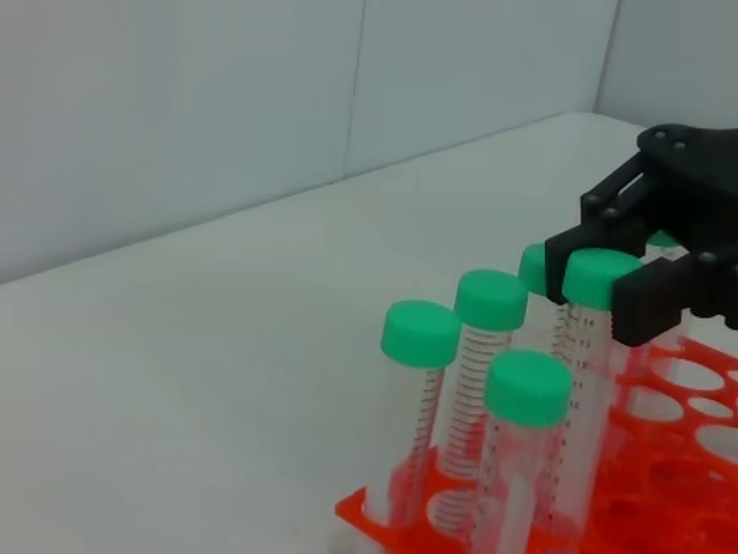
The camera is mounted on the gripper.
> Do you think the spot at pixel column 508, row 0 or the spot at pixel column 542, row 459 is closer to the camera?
the spot at pixel column 542, row 459
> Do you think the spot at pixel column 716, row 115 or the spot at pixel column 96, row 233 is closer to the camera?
the spot at pixel column 96, row 233
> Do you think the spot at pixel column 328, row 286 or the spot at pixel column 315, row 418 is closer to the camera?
the spot at pixel column 315, row 418
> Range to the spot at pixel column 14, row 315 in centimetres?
I'd estimate 49.0 centimetres.
